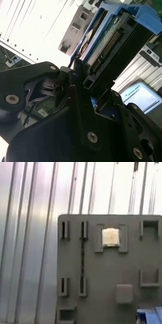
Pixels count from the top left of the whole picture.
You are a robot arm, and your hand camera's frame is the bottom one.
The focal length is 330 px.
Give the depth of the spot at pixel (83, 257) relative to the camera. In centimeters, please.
64.7 cm
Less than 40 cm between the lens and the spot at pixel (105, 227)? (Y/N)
N
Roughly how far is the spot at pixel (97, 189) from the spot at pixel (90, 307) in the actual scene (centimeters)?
23.4 cm
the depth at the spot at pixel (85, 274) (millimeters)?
643 mm
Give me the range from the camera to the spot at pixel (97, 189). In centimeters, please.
66.7 cm
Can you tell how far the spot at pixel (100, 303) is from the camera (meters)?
0.633 m
